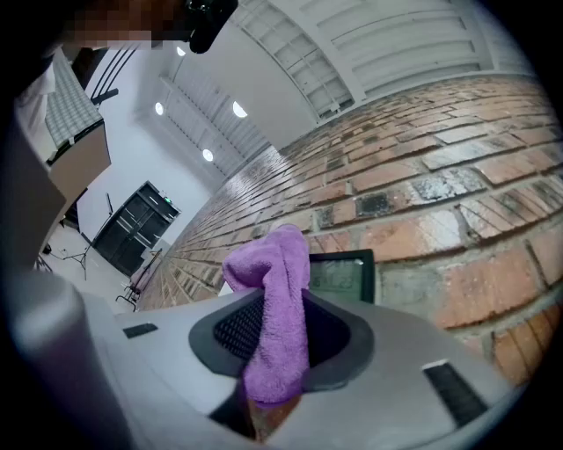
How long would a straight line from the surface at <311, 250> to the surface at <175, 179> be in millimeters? ~5608 mm
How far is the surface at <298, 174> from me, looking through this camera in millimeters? ~399 mm
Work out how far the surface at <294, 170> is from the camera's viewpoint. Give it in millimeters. ~448 mm
